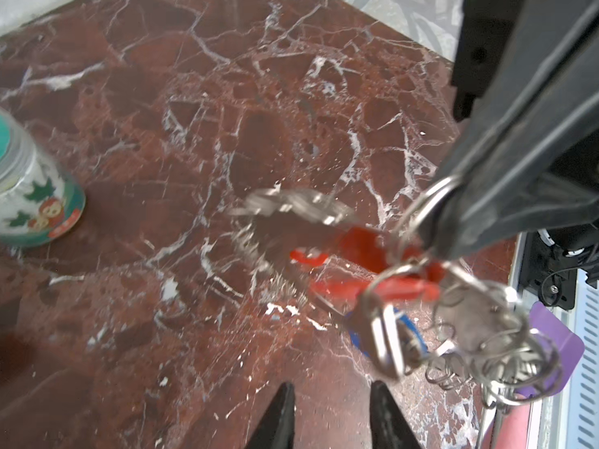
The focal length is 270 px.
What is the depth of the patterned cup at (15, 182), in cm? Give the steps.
Actual size ≈ 10.8 cm
Edge pixels: (15, 121), (15, 247)
Apparent size = 247 - 121 = 126 px
Depth = focal length × actual size / apparent size = 270 × 10.8 / 126 = 23.1 cm
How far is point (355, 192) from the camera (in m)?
0.358
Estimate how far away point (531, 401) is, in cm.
28.4
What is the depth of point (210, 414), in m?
0.240
